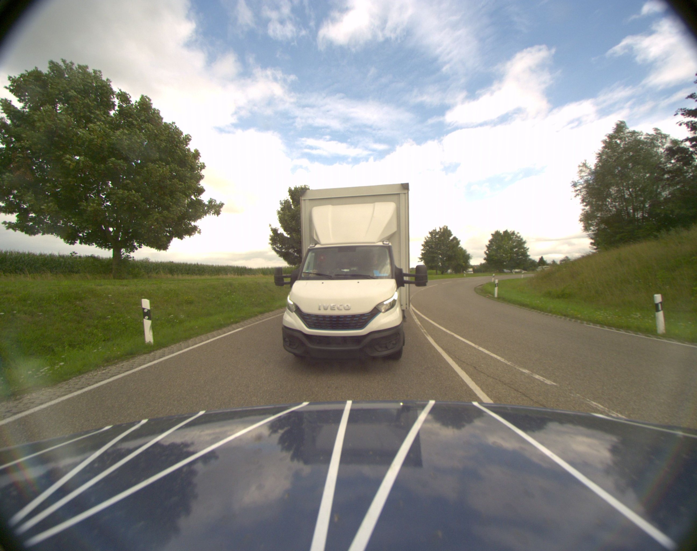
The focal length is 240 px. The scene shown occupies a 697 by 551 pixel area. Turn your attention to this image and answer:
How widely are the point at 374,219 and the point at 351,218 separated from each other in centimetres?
54

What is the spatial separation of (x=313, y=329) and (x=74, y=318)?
22.9 ft

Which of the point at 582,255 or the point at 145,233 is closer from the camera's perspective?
the point at 145,233

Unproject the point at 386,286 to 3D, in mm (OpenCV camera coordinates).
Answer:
(600, 139, 4037)

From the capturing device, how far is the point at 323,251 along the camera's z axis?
492cm

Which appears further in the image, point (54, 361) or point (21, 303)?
point (21, 303)

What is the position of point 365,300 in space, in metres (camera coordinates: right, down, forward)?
(0.25, 0.35, 3.88)

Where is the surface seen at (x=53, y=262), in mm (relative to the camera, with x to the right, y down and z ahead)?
(-22115, -1148, 18249)

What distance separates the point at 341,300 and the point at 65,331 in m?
7.01

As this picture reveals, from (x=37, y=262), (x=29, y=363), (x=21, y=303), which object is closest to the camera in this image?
(x=29, y=363)

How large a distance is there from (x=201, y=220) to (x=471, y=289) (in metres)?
21.1

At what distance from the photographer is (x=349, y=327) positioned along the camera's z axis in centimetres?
347

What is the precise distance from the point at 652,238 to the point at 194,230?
3121cm

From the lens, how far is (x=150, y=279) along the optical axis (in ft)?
48.9

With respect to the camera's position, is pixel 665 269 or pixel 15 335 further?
pixel 665 269

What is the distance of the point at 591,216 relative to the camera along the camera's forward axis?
65.2 feet

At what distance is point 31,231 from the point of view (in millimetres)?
12368

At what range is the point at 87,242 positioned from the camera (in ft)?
41.4

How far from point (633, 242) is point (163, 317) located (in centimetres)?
3014

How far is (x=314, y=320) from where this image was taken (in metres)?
3.62

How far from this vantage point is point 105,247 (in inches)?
539

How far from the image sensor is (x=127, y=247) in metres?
13.6

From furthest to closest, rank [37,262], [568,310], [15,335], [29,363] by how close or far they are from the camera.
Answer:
[37,262]
[568,310]
[15,335]
[29,363]
